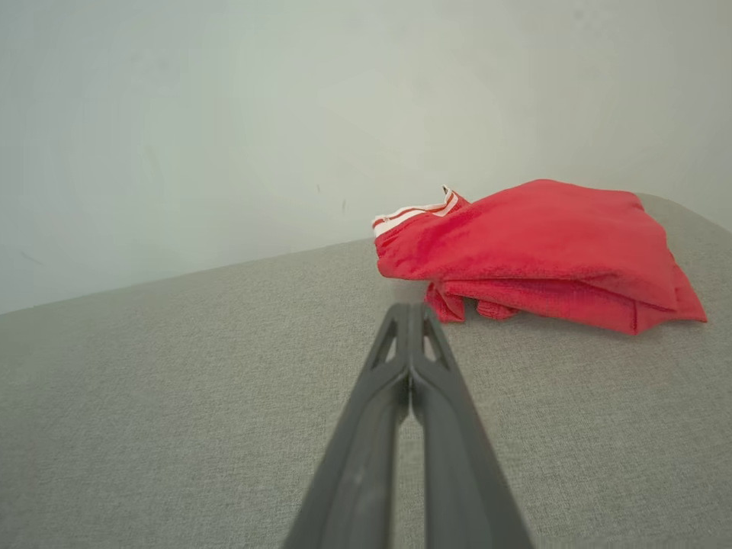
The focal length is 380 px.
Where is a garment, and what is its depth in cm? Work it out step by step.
Position in the image: (545, 252)
Opposite edges: (375, 243), (675, 262)
Apparent span = √((675 - 375)² + (262 - 243)²) = 301 px
True span ≈ 20.8 cm
Distance = focal length · true span / apparent span = 380 · 20.8 / 301 = 26.3 cm
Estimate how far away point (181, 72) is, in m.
0.487
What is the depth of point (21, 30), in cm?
44.7
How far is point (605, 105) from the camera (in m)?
0.536
